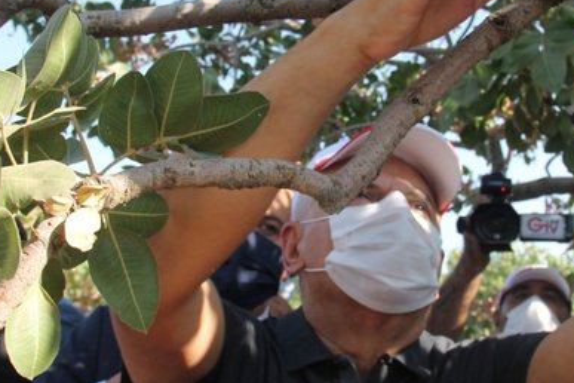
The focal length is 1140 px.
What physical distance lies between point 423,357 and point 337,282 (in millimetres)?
228

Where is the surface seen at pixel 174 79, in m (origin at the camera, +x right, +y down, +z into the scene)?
(-0.13, -0.13, 1.36)

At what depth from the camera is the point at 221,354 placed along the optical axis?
214 centimetres

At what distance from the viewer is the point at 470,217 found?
4003 mm

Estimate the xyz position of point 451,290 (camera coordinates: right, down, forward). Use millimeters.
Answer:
(602, 361, 4147)

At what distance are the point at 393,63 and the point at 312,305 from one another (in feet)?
10.3

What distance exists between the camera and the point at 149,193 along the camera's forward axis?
1.30 meters

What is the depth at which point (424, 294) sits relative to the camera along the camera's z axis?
7.65 feet

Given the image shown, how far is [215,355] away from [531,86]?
2059 millimetres

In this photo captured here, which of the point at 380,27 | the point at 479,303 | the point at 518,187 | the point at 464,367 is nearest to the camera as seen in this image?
the point at 380,27

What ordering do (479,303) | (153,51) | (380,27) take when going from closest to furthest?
(380,27), (153,51), (479,303)

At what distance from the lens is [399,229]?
240 centimetres

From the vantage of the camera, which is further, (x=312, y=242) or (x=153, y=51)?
(x=153, y=51)

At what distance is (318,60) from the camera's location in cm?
177

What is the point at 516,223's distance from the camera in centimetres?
398

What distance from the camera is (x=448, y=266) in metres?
13.8

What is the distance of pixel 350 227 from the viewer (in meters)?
2.40

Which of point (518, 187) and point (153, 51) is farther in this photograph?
point (153, 51)

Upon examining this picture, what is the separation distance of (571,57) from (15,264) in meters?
2.82

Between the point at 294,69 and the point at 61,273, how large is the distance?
0.65 m

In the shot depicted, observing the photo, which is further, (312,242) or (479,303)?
(479,303)

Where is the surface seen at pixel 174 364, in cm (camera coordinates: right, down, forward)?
(-20, 30, 200)

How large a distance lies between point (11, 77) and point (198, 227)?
0.70 m
